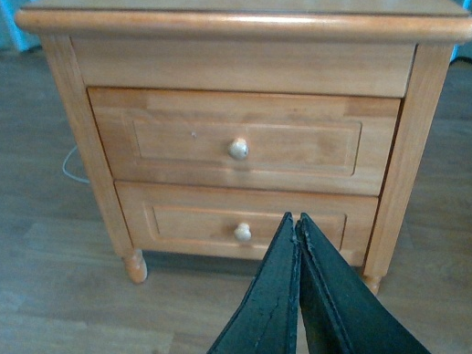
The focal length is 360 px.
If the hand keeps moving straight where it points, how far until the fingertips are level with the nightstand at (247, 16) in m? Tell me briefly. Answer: 0.301 m or so.
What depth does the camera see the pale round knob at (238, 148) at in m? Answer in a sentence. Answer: It's roughly 0.451 m from the lens.
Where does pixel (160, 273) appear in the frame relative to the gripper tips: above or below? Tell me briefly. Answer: In the frame, pixel (160, 273) is below the gripper tips.
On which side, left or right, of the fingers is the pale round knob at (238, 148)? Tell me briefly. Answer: Confirmed: left.
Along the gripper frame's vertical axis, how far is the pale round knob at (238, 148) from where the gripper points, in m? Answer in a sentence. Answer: You'd move 0.165 m down.
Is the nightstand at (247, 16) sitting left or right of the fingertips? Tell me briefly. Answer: Should be left.
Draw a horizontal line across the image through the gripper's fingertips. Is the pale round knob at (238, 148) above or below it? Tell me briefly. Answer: The pale round knob at (238, 148) appears above the gripper's fingertips in the image.
